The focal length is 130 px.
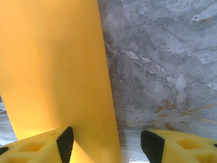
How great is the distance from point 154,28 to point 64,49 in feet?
0.168

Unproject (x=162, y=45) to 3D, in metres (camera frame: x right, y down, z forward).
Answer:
(0.029, -0.020, 0.071)

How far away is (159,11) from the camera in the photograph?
0.066 m

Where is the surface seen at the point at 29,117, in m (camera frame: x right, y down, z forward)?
(-0.060, 0.027, 0.100)

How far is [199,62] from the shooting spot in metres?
0.069

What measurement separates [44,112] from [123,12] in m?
0.084

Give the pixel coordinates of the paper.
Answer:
(54, 68)

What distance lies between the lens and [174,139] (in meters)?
0.068

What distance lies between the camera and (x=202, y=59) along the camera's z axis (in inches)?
2.71

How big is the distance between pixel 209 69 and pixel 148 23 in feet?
0.133

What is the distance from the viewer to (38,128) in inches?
4.01

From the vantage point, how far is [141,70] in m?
0.076

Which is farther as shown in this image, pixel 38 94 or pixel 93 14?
pixel 38 94

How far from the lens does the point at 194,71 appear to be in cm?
7.1

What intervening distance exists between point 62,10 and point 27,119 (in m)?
0.084

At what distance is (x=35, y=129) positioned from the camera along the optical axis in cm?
10.3

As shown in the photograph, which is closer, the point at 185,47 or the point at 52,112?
the point at 185,47
